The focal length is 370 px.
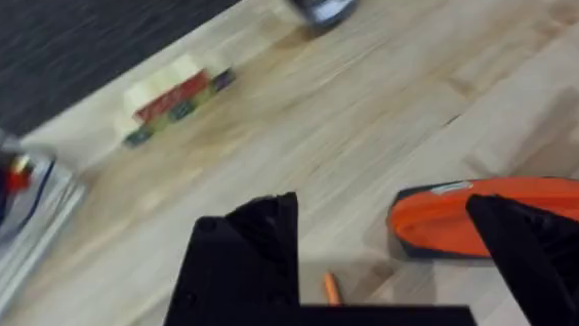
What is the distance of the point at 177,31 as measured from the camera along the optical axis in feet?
5.494

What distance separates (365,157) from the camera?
446 millimetres

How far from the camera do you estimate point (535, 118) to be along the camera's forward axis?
45.3 cm

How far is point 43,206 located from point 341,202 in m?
0.336

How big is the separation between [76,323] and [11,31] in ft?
4.508

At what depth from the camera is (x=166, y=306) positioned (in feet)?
1.300

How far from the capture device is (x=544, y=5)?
505mm

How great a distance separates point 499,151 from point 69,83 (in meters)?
1.614

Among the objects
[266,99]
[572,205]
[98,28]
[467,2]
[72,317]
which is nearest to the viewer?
[572,205]

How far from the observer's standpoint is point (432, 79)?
0.478 meters

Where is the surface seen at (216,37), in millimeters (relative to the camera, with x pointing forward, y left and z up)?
(517, 99, 171)

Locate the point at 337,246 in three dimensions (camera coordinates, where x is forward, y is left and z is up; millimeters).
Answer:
(411, -54, -93)

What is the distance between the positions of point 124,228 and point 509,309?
42.9 centimetres

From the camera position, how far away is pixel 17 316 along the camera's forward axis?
39.9 cm

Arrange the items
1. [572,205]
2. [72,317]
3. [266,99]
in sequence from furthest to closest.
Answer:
[266,99], [72,317], [572,205]

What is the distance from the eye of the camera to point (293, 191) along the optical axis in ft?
1.430

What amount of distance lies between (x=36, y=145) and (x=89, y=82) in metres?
1.268

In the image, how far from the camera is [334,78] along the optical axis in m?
0.486

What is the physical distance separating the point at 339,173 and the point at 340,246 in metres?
0.086

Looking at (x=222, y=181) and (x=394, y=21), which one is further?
(x=394, y=21)

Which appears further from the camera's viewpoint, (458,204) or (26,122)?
(26,122)

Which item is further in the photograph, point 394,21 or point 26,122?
point 26,122

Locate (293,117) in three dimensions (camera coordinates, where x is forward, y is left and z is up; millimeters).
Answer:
(470, -5, 57)
